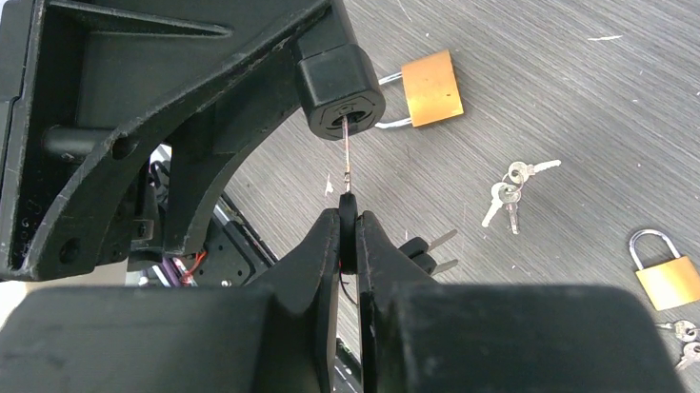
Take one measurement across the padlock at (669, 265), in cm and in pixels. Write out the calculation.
True span ≈ 3.7 cm
Edge pixels: (641, 283), (686, 256)
Span in pixels = √((686 - 641)² + (283 - 256)²) = 52 px
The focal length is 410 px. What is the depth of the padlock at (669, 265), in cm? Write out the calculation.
Depth = focal length × true span / span in pixels = 410 × 3.7 / 52 = 29.2 cm
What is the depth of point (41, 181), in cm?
11.3
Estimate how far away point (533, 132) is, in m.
0.368
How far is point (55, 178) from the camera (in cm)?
11.7
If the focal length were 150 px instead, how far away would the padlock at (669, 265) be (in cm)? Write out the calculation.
Depth = focal length × true span / span in pixels = 150 × 3.7 / 52 = 10.7 cm
